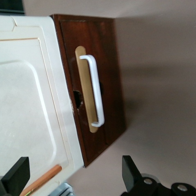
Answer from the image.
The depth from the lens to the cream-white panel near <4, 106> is 23.5 cm.
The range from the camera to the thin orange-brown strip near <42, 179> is 28.6 cm.
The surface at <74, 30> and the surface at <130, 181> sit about 30.1 cm from each other.
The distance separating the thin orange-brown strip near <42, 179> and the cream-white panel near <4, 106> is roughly 15.5 cm.
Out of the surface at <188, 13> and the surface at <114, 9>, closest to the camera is the surface at <188, 13>.
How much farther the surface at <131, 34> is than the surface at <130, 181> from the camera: 30.2 cm.
